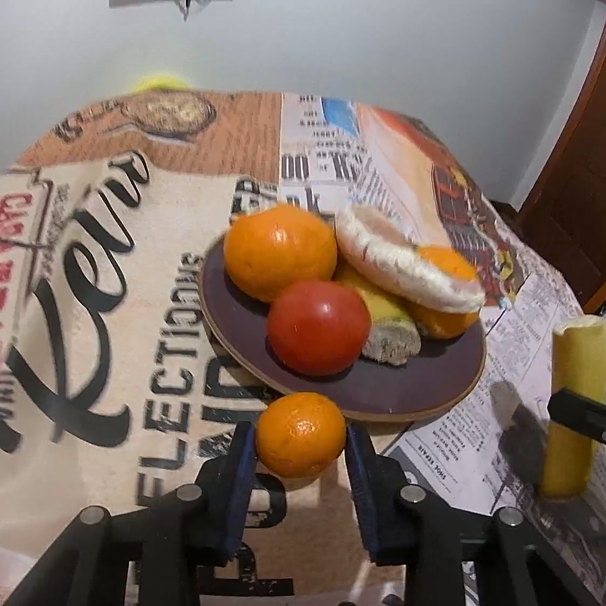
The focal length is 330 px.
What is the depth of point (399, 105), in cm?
109.5
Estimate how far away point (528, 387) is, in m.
0.210
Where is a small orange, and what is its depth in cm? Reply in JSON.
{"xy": [279, 246], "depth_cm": 16.5}
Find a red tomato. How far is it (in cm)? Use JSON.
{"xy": [318, 323], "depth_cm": 14.5}
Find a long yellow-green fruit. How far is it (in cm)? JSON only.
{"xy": [581, 341], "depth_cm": 12.0}
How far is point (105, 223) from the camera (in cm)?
20.4
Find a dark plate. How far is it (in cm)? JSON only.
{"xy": [435, 379], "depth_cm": 18.4}
